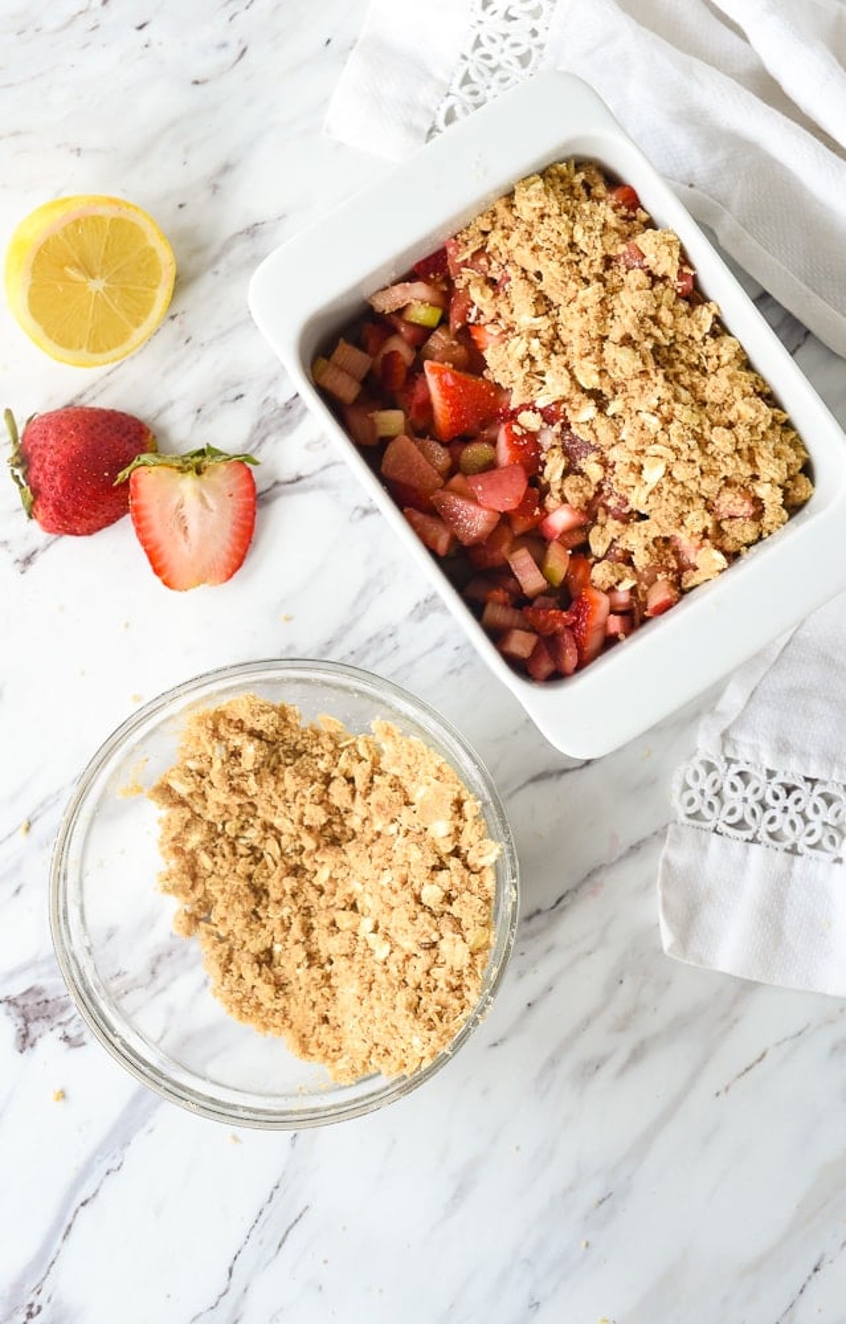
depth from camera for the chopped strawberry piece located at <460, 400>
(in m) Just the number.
0.56

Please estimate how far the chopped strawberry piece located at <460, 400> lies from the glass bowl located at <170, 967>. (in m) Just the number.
0.24

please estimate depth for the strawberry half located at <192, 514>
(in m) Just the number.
0.64

